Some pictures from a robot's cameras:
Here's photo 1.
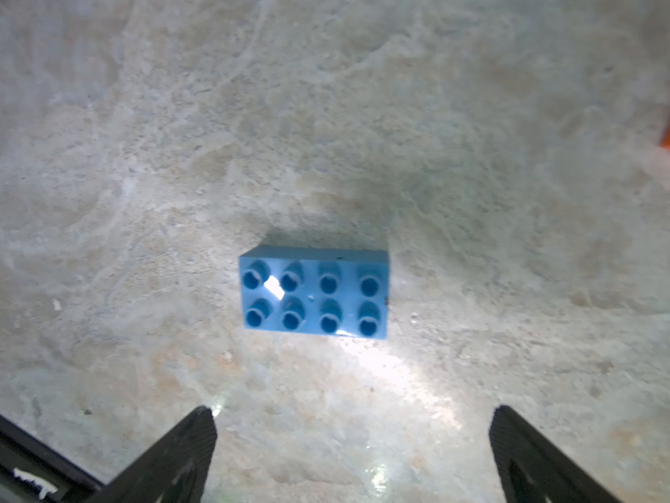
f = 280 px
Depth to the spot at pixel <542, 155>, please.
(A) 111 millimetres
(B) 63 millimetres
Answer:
A
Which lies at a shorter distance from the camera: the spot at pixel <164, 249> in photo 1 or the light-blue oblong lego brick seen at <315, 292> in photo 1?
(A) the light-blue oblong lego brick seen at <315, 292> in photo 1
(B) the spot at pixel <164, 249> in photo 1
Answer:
A
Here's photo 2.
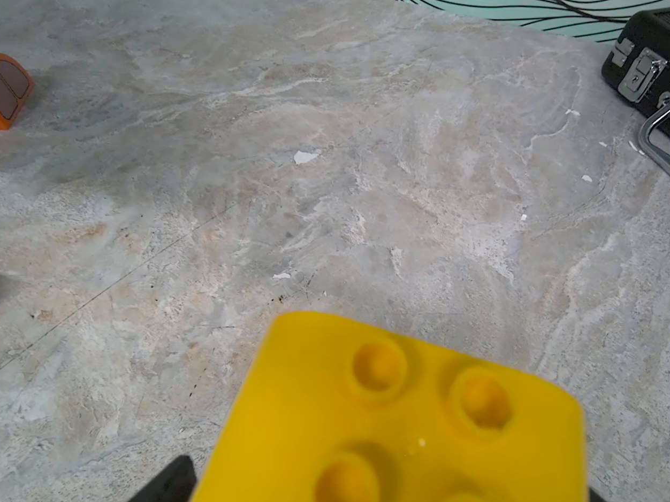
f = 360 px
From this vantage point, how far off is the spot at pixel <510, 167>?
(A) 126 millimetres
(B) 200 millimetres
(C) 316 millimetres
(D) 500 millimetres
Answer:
C
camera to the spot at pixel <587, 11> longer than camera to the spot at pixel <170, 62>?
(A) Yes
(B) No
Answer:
A
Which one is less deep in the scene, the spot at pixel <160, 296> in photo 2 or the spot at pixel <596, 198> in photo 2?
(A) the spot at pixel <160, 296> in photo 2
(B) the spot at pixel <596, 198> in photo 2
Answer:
A
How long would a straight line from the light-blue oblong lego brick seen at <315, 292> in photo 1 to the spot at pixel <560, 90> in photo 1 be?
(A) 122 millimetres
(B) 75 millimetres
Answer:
A
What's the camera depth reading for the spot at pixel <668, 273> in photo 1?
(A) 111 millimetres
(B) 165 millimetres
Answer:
A
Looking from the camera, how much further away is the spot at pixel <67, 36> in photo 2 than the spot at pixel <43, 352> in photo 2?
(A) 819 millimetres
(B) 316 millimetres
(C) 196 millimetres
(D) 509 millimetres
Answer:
C
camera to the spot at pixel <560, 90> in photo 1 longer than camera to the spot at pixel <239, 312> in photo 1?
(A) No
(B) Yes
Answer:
A
